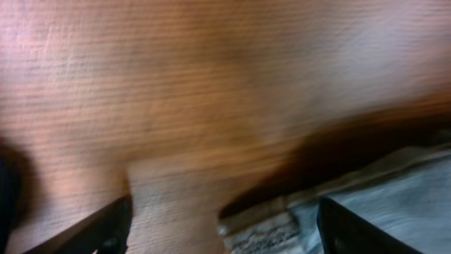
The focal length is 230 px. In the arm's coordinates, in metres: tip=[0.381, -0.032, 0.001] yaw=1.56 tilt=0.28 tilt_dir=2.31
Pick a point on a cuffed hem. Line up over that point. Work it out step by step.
Cuffed hem: pixel (264, 227)
Going straight down, the gripper lands at: (217, 190)
Error right in the image ≈ 0.022 m
Error up in the image ≈ -0.018 m
Image right, in the arm's axes = (cos(yaw), sin(yaw)) = (cos(1.56), sin(1.56)) = (0.011, 1.000)
Image up, in the arm's axes = (-sin(yaw), cos(yaw)) = (-1.000, 0.011)
Move = error right * image right + error up * image up = 0.022 * (0.011, 1.000) + (-0.018) * (-1.000, 0.011) = (0.018, 0.022) m
Target = tip + move = (0.381, -0.032) + (0.018, 0.022) = (0.399, -0.010) m
Length of the move = sqrt(0.018^2 + 0.022^2) = 0.028 m
Lined up before moving (within 0.02 m)? 0.028 >= 0.02, so no
